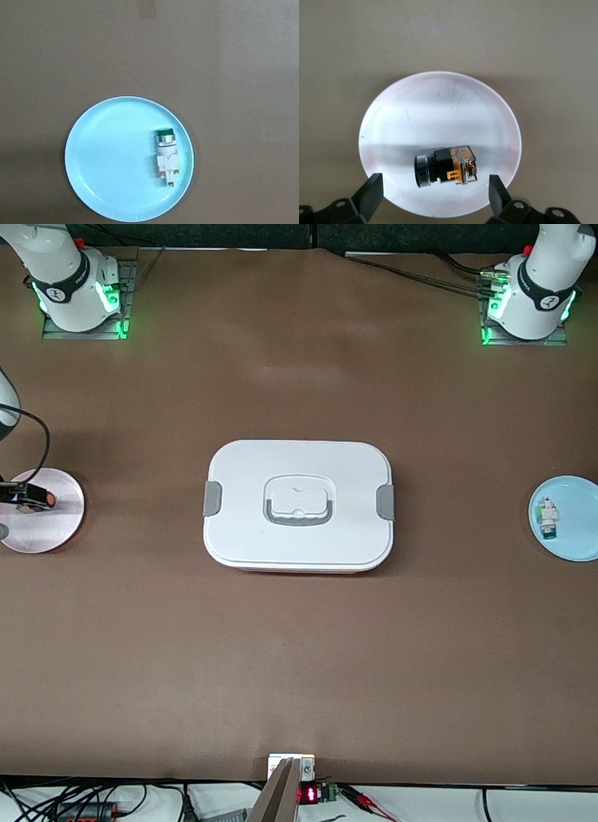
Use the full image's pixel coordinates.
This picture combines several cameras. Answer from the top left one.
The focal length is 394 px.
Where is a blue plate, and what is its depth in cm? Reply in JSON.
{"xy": [106, 175], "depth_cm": 58.4}
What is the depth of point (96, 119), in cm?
56.8
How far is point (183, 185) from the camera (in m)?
0.575
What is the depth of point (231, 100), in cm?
56.6
